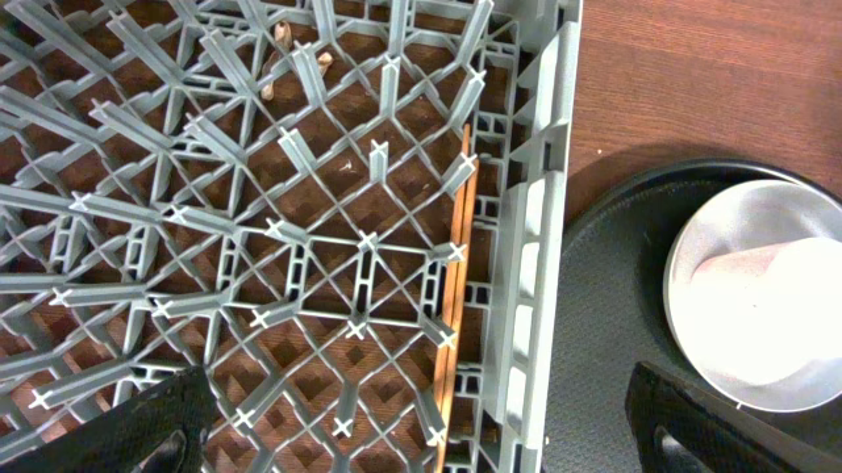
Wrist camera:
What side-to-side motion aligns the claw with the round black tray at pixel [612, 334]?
157 mm right

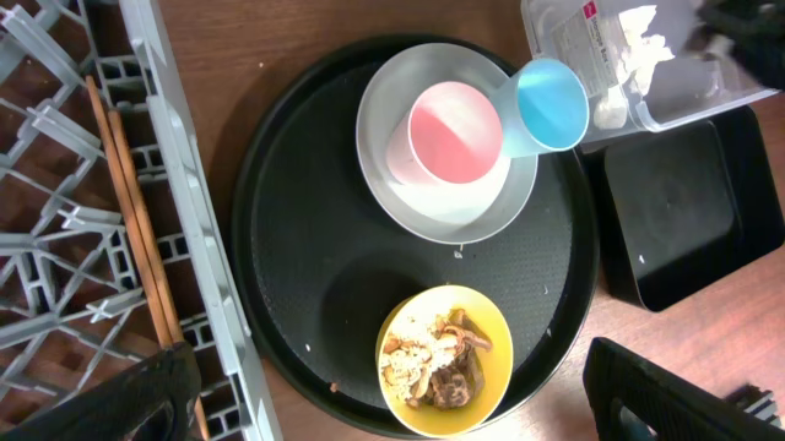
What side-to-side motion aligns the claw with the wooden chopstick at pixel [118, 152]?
191 mm left

